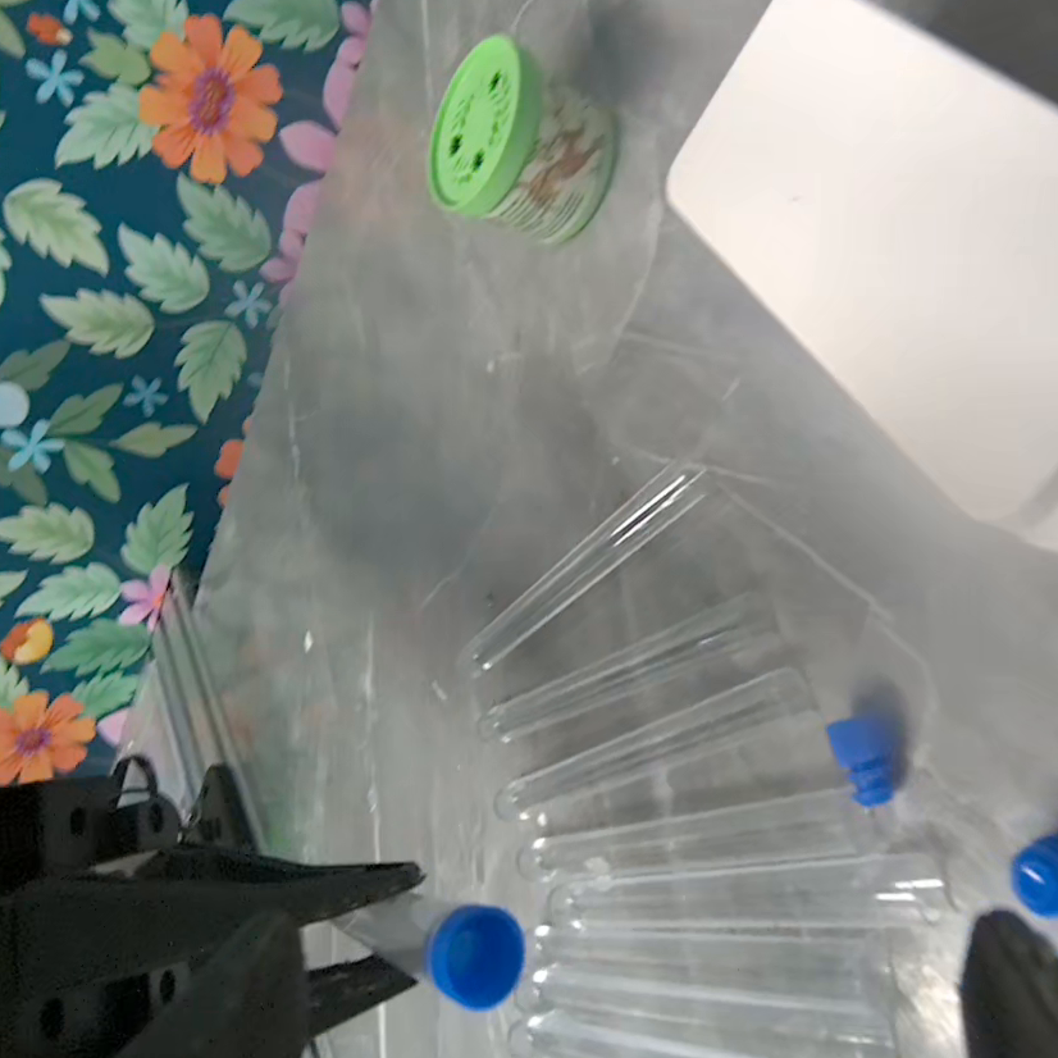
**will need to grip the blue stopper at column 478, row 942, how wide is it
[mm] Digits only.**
18

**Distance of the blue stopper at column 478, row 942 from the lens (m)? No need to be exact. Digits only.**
0.16

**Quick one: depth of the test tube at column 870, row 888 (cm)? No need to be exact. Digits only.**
23

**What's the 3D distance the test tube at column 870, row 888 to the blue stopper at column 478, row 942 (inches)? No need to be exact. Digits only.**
4

